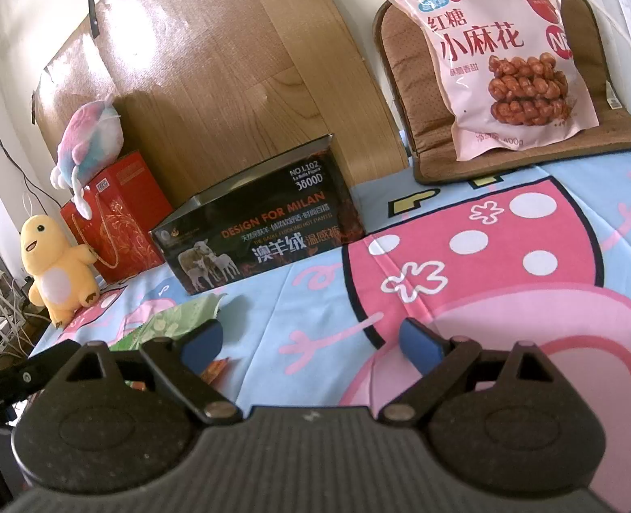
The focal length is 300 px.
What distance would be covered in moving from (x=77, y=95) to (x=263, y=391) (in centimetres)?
66.6

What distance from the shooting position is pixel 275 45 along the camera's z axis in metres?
0.33

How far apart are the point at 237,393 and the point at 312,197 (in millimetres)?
155

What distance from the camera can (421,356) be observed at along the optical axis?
0.10 metres

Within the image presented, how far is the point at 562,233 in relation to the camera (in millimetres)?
145

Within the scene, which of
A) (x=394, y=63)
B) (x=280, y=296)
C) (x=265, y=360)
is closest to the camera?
(x=265, y=360)

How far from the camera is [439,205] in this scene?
242mm

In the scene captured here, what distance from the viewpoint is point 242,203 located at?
0.802 ft

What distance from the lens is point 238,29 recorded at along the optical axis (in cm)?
31.7

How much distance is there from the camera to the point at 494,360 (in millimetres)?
76

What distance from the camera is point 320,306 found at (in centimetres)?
20.0

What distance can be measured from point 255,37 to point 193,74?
115mm

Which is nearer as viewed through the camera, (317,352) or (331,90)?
(317,352)

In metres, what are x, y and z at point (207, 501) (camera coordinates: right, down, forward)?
(-0.016, 0.037, 0.032)

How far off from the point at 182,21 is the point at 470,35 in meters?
0.39

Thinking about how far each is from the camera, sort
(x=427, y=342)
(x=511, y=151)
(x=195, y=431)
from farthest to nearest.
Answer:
(x=511, y=151) > (x=427, y=342) > (x=195, y=431)

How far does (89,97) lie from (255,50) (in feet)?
1.23

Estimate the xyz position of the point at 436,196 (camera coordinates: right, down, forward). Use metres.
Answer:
(0.112, -0.055, 0.261)

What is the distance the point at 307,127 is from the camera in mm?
405

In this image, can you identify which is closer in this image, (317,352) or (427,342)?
(427,342)

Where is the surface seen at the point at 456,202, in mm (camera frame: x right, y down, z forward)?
(119, -45, 232)

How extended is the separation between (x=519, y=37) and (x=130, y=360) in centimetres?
37.8

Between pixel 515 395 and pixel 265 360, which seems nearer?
pixel 515 395
